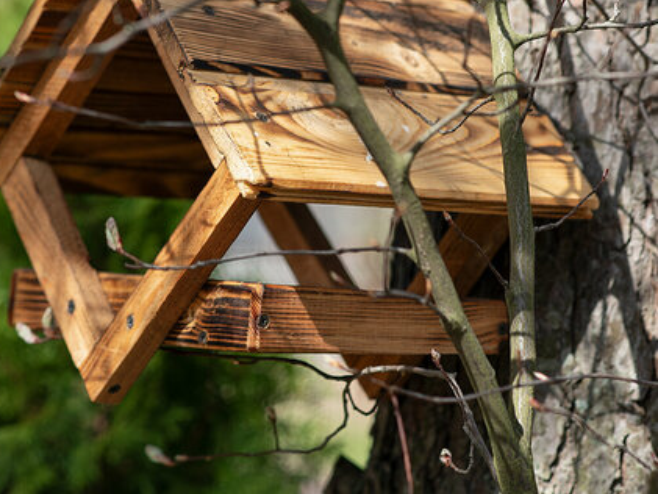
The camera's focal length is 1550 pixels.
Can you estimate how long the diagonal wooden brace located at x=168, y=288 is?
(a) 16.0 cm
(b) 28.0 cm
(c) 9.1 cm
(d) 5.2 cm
(a) 16.0 cm
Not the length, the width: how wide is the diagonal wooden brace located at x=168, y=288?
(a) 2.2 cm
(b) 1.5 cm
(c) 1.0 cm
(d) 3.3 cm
(d) 3.3 cm
